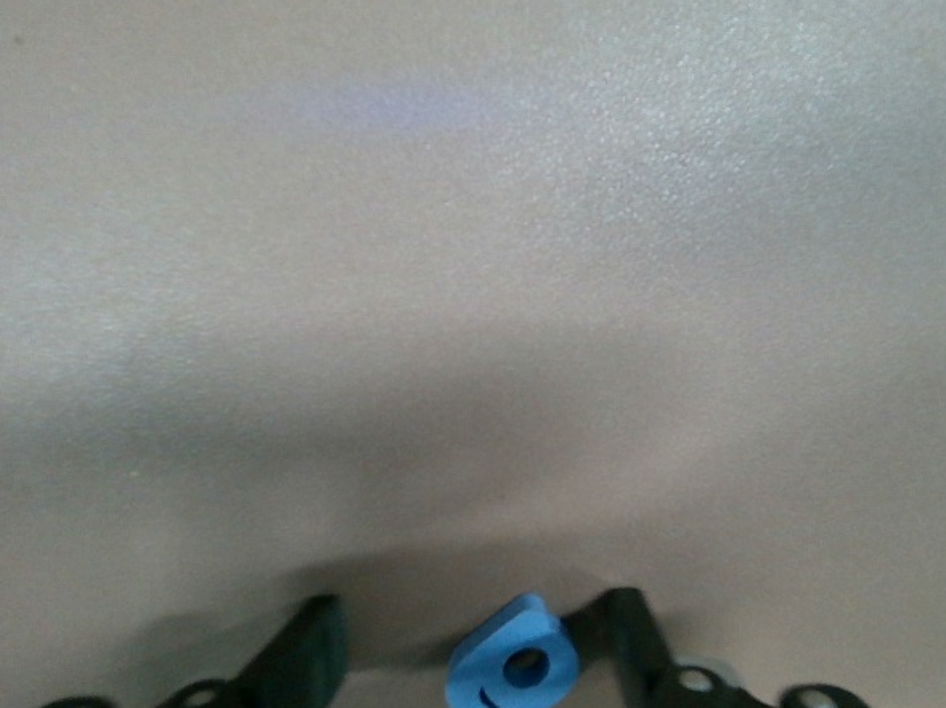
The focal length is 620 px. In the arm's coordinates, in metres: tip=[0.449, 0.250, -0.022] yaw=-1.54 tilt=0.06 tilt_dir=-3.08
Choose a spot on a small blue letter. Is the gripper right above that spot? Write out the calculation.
Small blue letter: pixel (514, 670)
Going straight down, the gripper lands at: (476, 610)
Error right in the image ≈ 0.010 m
Error up in the image ≈ -0.005 m
Image right, in the arm's axes = (cos(yaw), sin(yaw)) = (cos(-1.54), sin(-1.54)) = (0.031, -1.000)
Image up, in the arm's axes = (-sin(yaw), cos(yaw)) = (1.000, 0.031)
Move = error right × image right + error up × image up = 0.010 × (0.031, -1.000) + (-0.005) × (1.000, 0.031) = (-0.005, -0.010) m
New position = tip + move = (0.449, 0.250) + (-0.005, -0.010) = (0.444, 0.240) m
Length of the move = √((-0.005)² + (-0.010)²) = 0.011 m
Lined up (within 0.02 m)? 0.011 < 0.02, so yes
